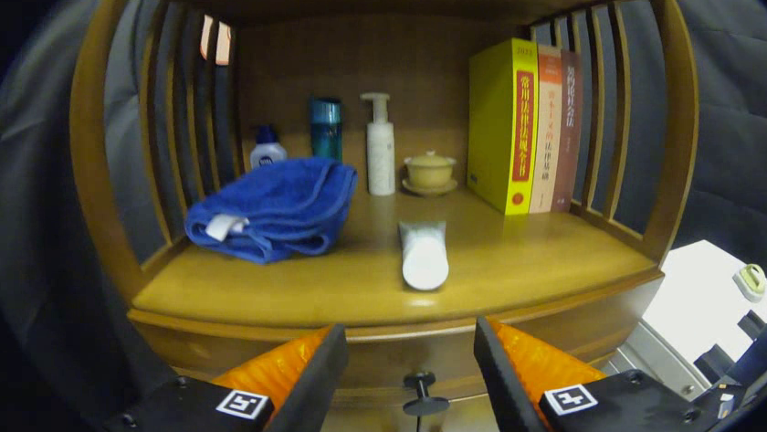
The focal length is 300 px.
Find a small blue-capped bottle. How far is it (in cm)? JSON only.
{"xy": [267, 146], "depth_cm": 44.1}
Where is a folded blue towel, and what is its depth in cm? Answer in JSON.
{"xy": [274, 208], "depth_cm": 27.9}
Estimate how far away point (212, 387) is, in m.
0.064
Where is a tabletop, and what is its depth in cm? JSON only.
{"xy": [530, 263], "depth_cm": 27.8}
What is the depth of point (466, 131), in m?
0.509
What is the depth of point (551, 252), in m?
0.296
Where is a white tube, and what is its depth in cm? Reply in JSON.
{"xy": [424, 254], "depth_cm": 25.4}
